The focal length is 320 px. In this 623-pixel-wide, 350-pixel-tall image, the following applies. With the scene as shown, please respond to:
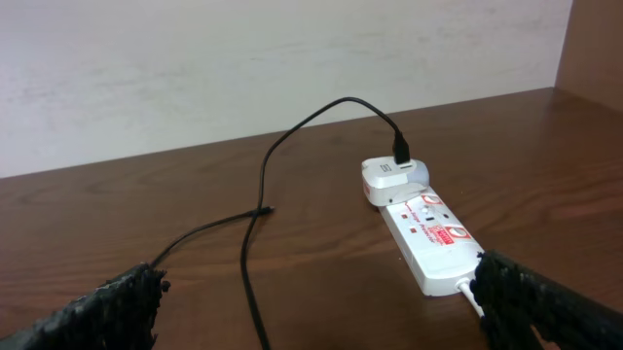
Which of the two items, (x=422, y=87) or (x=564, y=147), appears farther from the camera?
(x=422, y=87)

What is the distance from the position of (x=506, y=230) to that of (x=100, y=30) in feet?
2.04

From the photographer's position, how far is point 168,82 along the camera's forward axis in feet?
1.77

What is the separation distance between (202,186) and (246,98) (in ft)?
0.61

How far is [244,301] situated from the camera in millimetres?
291

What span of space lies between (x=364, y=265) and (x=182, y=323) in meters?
0.17

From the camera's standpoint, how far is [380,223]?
35.8cm

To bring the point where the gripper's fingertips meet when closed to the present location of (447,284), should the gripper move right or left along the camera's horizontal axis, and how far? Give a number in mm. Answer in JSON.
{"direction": "right", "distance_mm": 115}

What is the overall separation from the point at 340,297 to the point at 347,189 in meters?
0.17

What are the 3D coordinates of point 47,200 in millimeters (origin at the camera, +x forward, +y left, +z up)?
(503, 421, -44)

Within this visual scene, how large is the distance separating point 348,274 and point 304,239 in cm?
7.0

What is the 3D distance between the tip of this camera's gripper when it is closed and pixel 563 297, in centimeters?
6.2

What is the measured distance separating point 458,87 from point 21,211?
30.56 inches

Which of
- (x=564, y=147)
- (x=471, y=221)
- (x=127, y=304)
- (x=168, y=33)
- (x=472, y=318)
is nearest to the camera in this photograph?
(x=127, y=304)

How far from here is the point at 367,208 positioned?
381 millimetres

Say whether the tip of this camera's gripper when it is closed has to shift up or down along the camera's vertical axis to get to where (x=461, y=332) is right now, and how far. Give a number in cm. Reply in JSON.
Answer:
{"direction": "down", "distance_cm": 8.7}

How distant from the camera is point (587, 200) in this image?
343 mm

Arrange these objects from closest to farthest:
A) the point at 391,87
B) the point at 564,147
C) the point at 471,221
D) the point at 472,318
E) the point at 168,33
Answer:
the point at 472,318
the point at 471,221
the point at 564,147
the point at 168,33
the point at 391,87

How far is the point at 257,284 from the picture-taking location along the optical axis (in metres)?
0.31

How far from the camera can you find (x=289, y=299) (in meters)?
0.29

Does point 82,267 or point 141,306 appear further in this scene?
point 82,267

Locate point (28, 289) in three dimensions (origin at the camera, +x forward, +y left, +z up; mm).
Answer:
(343, 306, -127)

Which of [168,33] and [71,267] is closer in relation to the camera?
[71,267]

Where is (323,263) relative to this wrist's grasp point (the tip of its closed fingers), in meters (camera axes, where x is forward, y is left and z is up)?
(0.222, -0.015, -0.056)

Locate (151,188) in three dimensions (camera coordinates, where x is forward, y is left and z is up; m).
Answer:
(0.491, 0.245, -0.023)

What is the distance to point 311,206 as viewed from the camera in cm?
40.0

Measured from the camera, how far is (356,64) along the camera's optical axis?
1.838 feet
